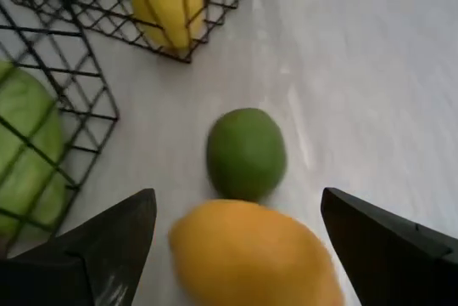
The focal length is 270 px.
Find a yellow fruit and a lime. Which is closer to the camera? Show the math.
Yellow fruit: at (254, 253), depth ≈ 10.0 cm
Lime: at (246, 153), depth ≈ 13.4 cm
Depths: 10.0 < 13.4
Answer: yellow fruit
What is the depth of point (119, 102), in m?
0.225
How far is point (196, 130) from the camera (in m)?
0.199
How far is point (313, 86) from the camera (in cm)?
20.4
